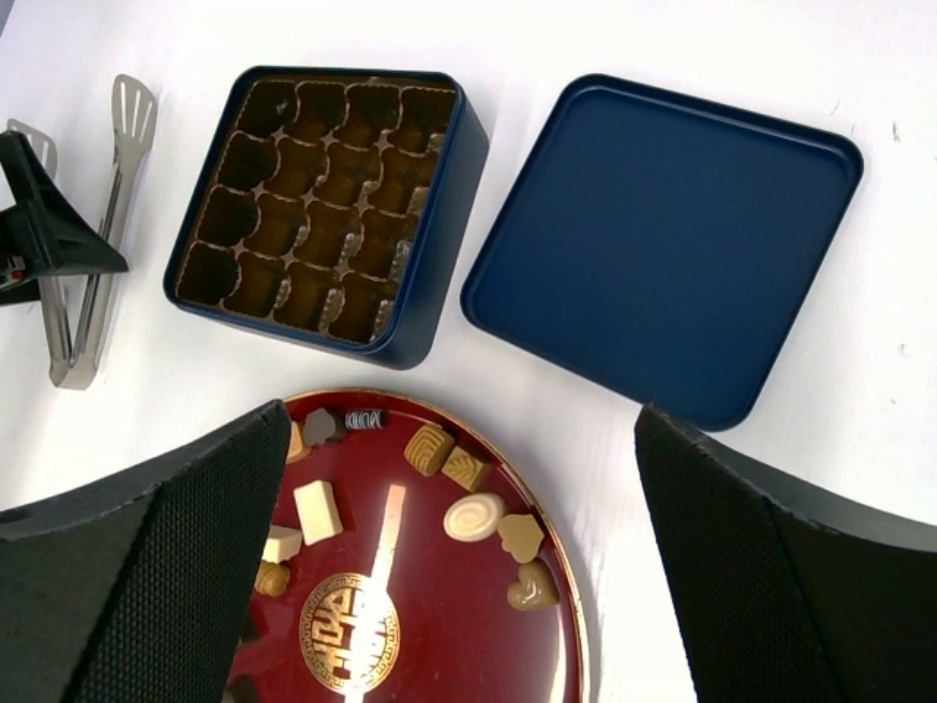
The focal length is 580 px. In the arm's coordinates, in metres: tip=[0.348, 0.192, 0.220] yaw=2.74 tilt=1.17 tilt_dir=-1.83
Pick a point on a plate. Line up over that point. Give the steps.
Plate: pixel (396, 611)
Spot straight below the gripper: (580, 471)
Offset right in the image: about -0.114 m
Offset up in the image: about -0.081 m
Image right, in the arm's axes = (cos(yaw), sin(yaw)) = (cos(2.74), sin(2.74)) = (-0.920, 0.391)
Image up, in the arm's axes = (-sin(yaw), cos(yaw)) = (-0.391, -0.920)
Move = offset right * image right + offset up * image up = -0.114 * (-0.920, 0.391) + (-0.081) * (-0.391, -0.920) = (0.137, 0.030) m
Goal = tip + move = (0.348, 0.192) + (0.137, 0.030) = (0.485, 0.222) m
Length of the move = sqrt(0.137^2 + 0.030^2) = 0.140 m
Lined up already (within 0.02 m)? 0.140 >= 0.02, so no
